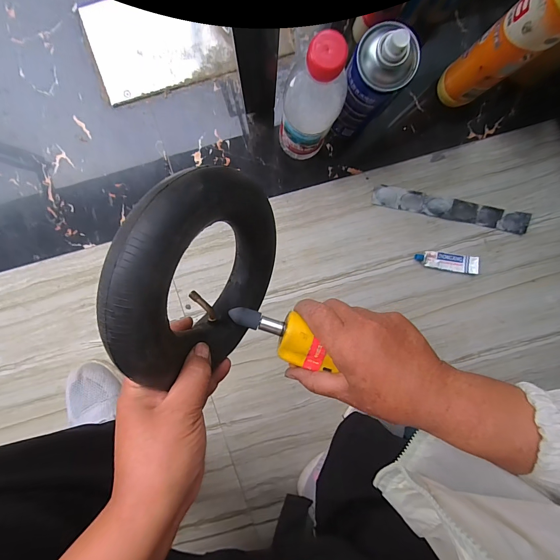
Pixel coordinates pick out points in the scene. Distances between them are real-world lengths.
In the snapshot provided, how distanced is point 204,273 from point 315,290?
179mm

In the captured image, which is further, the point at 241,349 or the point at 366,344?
the point at 241,349

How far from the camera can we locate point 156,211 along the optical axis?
18.1 cm

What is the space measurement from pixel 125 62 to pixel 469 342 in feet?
2.24

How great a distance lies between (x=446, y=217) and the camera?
1.636ft

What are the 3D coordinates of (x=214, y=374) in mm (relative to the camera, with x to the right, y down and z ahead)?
(-60, 86, 289)

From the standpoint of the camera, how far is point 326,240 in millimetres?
500

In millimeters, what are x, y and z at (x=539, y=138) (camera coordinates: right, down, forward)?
(400, -218, 488)

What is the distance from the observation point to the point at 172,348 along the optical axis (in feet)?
0.75

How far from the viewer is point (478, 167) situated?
1.601 ft

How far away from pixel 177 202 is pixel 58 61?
18.13 inches

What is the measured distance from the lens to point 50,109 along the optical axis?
46.2 centimetres

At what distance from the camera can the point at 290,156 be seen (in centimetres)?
48.0

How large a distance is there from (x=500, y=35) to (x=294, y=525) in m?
0.57

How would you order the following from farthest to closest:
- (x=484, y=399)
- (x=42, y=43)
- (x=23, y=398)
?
(x=23, y=398) > (x=42, y=43) > (x=484, y=399)

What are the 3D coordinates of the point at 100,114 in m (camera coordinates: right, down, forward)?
(-0.264, -0.243, 0.466)

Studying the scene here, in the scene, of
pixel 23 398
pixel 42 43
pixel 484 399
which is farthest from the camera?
pixel 23 398

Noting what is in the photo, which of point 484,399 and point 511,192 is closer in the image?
point 484,399

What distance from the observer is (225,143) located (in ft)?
1.57

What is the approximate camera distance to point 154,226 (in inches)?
7.09

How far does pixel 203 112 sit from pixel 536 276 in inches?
23.10

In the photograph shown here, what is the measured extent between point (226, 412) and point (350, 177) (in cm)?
43.3

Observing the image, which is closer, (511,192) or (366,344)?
(366,344)
